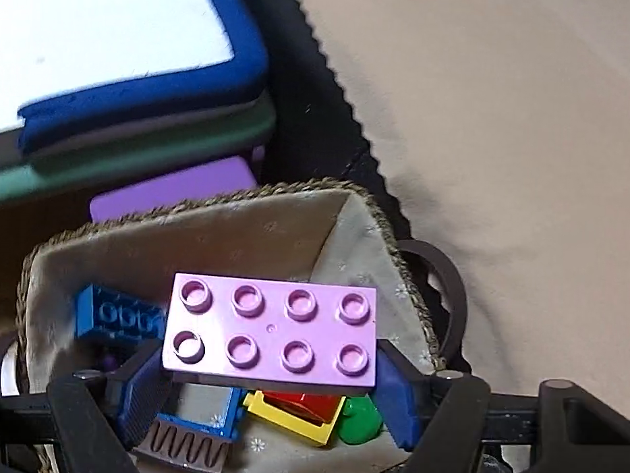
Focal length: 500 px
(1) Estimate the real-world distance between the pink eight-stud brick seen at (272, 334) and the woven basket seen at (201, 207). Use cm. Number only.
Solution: 17.6
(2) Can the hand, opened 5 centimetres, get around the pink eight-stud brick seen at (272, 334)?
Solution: Yes.
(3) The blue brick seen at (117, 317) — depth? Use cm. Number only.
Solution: 30.7
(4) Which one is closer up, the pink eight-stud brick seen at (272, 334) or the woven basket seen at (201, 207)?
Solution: pink eight-stud brick
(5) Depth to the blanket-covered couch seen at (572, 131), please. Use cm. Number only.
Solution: 29.2
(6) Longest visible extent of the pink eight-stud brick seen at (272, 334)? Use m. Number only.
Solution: 0.059
